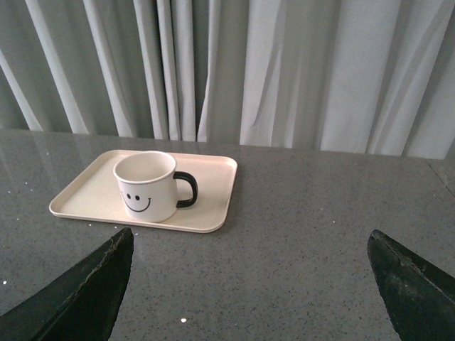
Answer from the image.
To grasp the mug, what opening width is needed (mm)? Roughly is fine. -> 105mm
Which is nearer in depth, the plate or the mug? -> The mug
